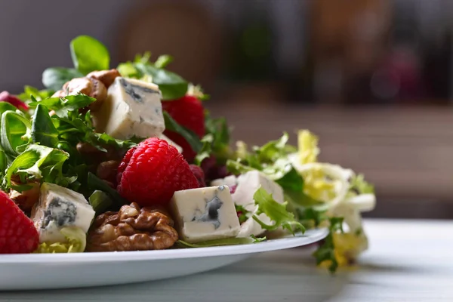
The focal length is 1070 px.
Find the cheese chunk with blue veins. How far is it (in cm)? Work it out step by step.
Pixel: (130, 110)
Edges: (93, 118), (161, 105)
Apparent size = sqrt((161 - 93)^2 + (118 - 105)^2) = 69 px
Actual size: about 2.4 cm
Depth = focal length * actual size / apparent size = 1070 * 2.4 / 69 = 37.2 cm
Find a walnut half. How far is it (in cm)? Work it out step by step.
Pixel: (132, 230)
Edges: (88, 234), (175, 229)
Apparent size = sqrt((175 - 88)^2 + (234 - 229)^2) = 87 px
Actual size: about 2.7 cm
Depth = focal length * actual size / apparent size = 1070 * 2.7 / 87 = 33.2 cm
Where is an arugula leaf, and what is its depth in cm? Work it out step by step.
Pixel: (220, 242)
Edges: (175, 245), (265, 239)
Apparent size = sqrt((265 - 175)^2 + (245 - 239)^2) = 90 px
Actual size: about 2.9 cm
Depth = focal length * actual size / apparent size = 1070 * 2.9 / 90 = 34.5 cm
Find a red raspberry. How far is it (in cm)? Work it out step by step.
Pixel: (153, 173)
Edges: (118, 179), (189, 167)
Apparent size = sqrt((189 - 118)^2 + (179 - 167)^2) = 72 px
Actual size: about 2.3 cm
Depth = focal length * actual size / apparent size = 1070 * 2.3 / 72 = 34.2 cm
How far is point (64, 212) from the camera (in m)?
0.323
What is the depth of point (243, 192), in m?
0.377
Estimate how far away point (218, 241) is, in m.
0.342
